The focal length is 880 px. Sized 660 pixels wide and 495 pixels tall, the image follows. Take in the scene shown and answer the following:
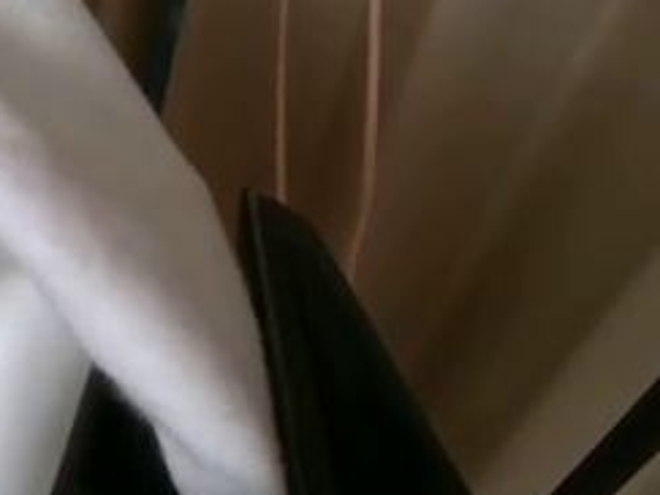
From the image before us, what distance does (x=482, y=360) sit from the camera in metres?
0.713

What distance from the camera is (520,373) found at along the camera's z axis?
27.37 inches

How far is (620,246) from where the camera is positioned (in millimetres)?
584

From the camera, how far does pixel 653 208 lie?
56.1cm
